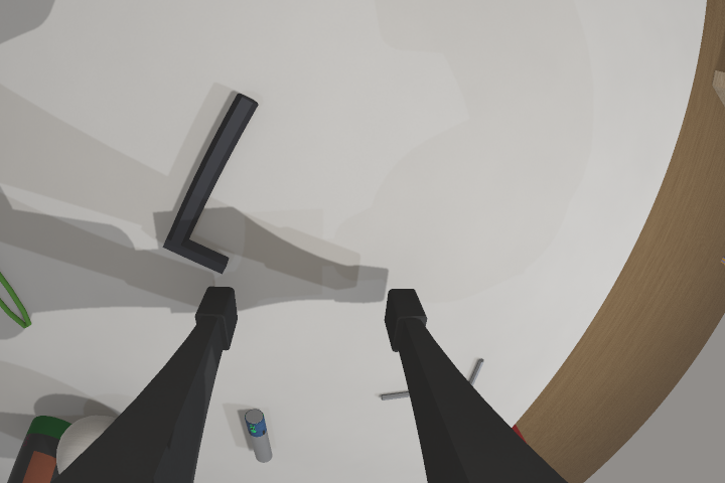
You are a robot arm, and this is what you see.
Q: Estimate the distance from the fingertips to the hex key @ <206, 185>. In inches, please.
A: ~2.4in
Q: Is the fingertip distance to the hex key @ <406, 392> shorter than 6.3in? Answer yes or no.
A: yes
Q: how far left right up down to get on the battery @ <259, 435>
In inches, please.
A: left: 1.2in, then down: 3.4in
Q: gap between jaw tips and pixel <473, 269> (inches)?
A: ~3.0in
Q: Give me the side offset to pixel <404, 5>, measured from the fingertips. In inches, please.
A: right: 1.3in
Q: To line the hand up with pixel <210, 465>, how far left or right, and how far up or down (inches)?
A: left: 2.8in, then down: 5.5in
